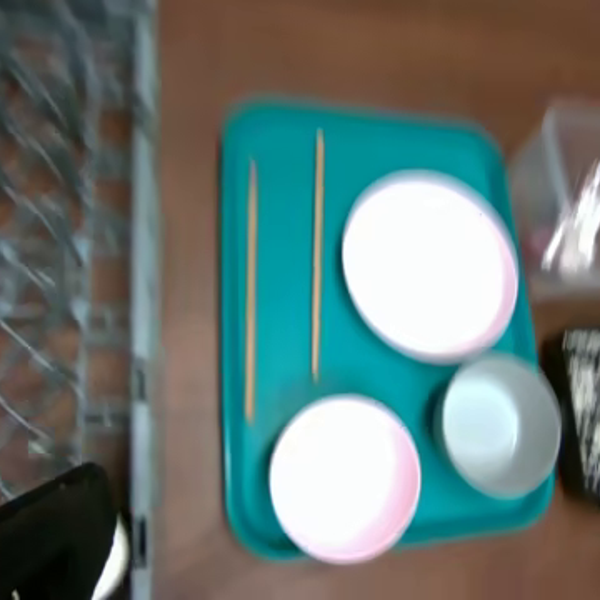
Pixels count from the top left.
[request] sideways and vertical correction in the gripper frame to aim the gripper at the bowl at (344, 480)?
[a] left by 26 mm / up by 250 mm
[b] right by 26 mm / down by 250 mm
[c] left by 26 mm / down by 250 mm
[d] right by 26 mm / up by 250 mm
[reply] [c] left by 26 mm / down by 250 mm
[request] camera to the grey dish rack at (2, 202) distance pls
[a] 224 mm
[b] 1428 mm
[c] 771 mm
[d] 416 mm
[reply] [d] 416 mm
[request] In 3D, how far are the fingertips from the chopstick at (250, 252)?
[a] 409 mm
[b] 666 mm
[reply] [a] 409 mm
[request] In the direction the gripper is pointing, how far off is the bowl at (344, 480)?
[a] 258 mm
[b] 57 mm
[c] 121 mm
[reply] [a] 258 mm
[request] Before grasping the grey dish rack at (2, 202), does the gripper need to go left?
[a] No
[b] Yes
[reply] [b] Yes
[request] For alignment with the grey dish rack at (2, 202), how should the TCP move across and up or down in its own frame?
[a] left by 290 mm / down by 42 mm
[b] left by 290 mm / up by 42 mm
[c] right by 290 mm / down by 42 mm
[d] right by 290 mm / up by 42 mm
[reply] [a] left by 290 mm / down by 42 mm
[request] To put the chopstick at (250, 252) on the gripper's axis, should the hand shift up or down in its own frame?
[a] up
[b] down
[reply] [b] down
